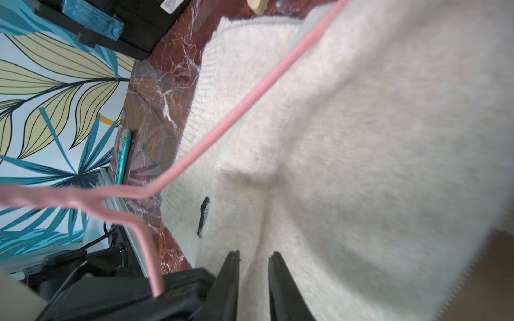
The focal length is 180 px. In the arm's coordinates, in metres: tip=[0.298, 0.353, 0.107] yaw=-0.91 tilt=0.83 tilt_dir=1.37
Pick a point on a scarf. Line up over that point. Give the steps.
Scarf: at (361, 139)
Spot straight below the gripper: (298, 234)
Gap right in the picture ≈ 0.050 m
Gap up in the picture ≈ 0.063 m
Picture right, in the arm's axes = (cos(yaw), sin(yaw)) = (cos(-0.91), sin(-0.91)) = (0.614, -0.790)
Picture up, in the arm's axes = (-sin(yaw), cos(yaw)) = (0.790, 0.614)
Move = gap right × picture right + gap up × picture up = 0.050 × (0.614, -0.790) + 0.063 × (0.790, 0.614) = (0.080, -0.001) m
Target = tip + move = (0.298, 0.353) + (0.080, -0.001) = (0.378, 0.352) m
Length of the move = √(0.080² + (-0.001)²) = 0.080 m
Lined up already (within 0.02 m)? 0.080 ≥ 0.02, so no
